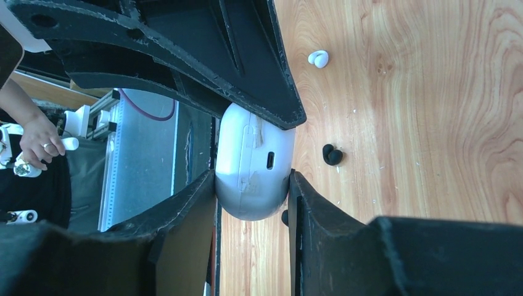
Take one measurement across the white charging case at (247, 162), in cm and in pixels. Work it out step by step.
True size ~ 3.8 cm
Opposite edges: (216, 158), (290, 168)
Size in the image = sqrt((290 - 216)**2 + (168 - 158)**2) = 75 px
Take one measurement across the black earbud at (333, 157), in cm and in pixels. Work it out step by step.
True size ~ 2.6 cm
Opposite edges: (322, 149), (340, 162)
Size in the image = sqrt((340 - 322)**2 + (162 - 149)**2) = 22 px
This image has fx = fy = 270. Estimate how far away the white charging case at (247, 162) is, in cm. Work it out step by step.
Distance = focal length * true size / size in the image = 270 * 3.8 / 75 = 13.7 cm
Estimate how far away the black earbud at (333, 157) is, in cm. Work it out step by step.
Distance = focal length * true size / size in the image = 270 * 2.6 / 22 = 31.9 cm
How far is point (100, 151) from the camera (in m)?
0.920
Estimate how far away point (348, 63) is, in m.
0.321
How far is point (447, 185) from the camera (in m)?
0.235
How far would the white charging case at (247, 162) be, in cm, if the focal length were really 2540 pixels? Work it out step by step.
Distance = focal length * true size / size in the image = 2540 * 3.8 / 75 = 128.7 cm
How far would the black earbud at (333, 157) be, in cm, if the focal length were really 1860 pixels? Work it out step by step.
Distance = focal length * true size / size in the image = 1860 * 2.6 / 22 = 219.8 cm
